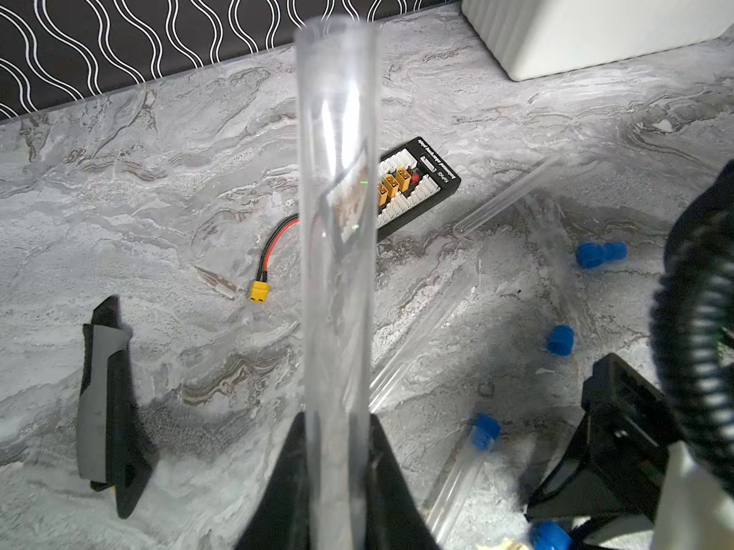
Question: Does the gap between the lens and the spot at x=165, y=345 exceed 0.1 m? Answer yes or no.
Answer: yes

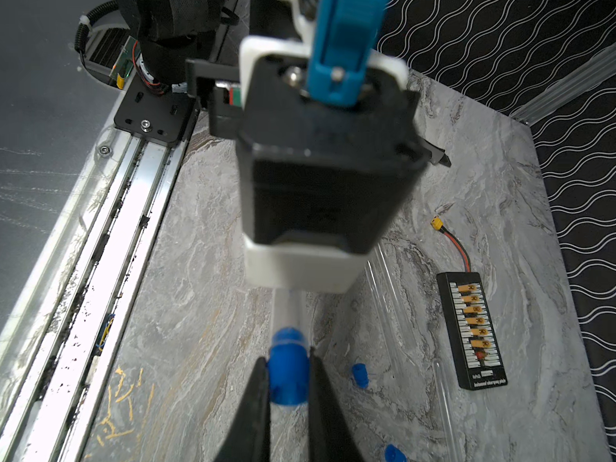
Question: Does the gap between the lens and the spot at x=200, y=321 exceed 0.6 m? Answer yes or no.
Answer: no

